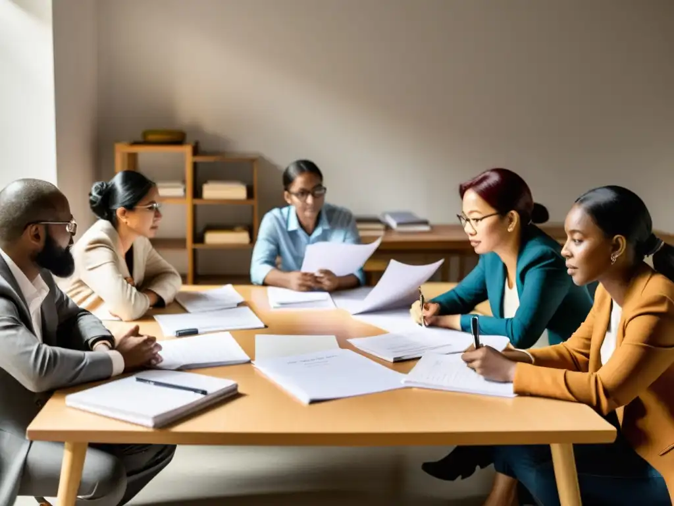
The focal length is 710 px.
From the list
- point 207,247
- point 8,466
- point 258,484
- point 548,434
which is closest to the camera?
point 548,434

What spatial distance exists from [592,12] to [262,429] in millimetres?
4321

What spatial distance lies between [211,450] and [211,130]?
2504 millimetres

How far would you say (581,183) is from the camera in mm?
4973

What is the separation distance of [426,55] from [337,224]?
6.33 ft

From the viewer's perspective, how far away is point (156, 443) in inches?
55.7

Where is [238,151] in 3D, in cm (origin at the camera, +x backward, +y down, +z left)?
(-473, -67, 65)

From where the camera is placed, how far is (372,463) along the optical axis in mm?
2729

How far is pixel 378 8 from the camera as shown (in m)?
4.67

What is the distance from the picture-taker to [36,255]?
1.75 meters

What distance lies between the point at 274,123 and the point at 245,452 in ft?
8.39

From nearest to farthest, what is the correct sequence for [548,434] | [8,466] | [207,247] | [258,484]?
[548,434]
[8,466]
[258,484]
[207,247]

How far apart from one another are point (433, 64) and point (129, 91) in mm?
2000

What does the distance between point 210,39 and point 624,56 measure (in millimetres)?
2790

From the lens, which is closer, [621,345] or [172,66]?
[621,345]

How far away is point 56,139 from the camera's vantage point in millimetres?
3623

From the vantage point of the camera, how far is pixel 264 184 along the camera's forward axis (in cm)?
478

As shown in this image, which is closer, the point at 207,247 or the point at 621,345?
the point at 621,345

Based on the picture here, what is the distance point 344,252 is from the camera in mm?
2721

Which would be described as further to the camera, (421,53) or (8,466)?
(421,53)

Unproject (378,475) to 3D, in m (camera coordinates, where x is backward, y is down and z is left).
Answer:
(-2.64, 0.82, -0.15)

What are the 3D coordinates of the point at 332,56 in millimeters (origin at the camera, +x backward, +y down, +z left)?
(-4699, -1288, 32)

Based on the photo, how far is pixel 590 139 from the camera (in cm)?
494
